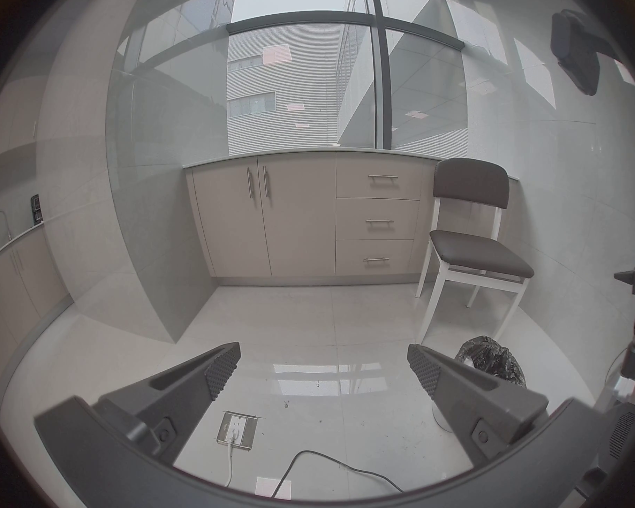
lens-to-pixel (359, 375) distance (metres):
0.59
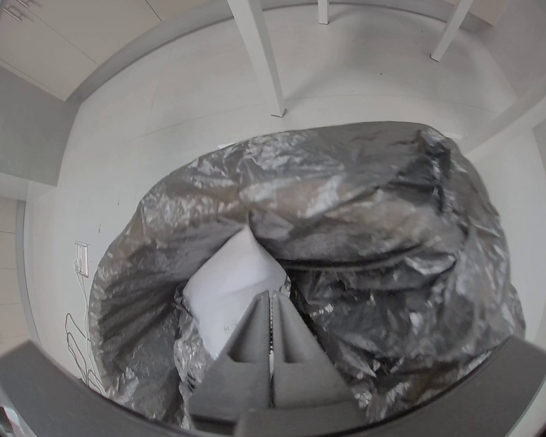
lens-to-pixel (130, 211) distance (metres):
0.37
